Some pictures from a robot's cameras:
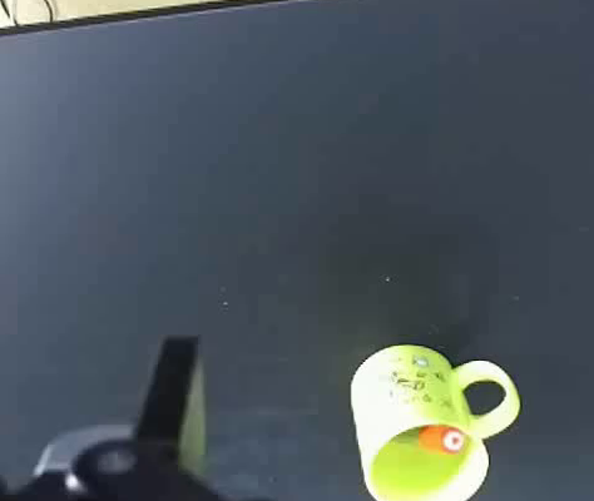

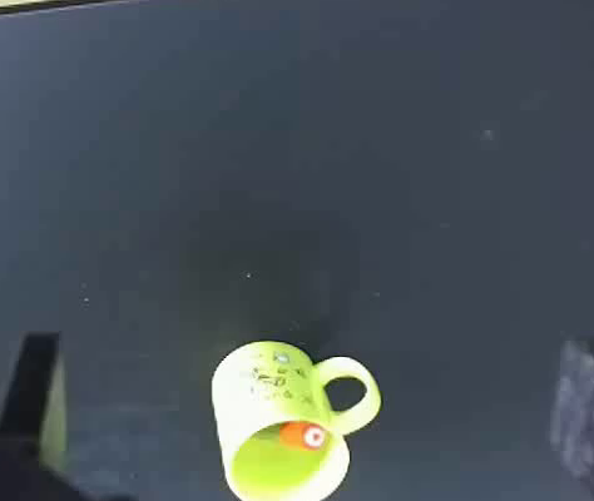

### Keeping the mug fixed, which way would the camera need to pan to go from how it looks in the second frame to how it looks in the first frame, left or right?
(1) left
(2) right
1

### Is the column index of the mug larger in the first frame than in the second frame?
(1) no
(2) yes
2

